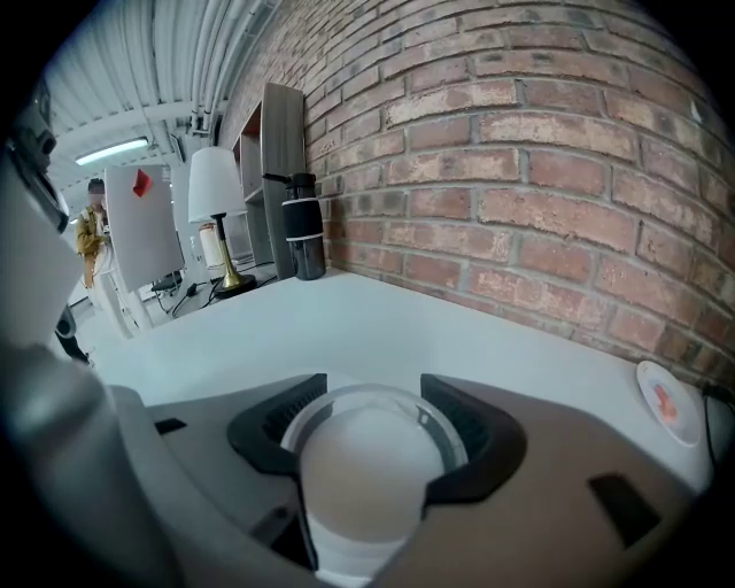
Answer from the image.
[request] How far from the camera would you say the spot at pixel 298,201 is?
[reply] around 33.7 cm
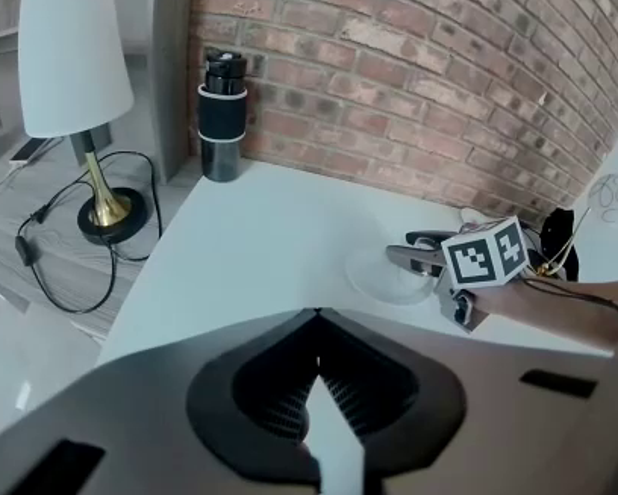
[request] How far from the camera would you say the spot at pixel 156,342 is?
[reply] around 25.6 cm
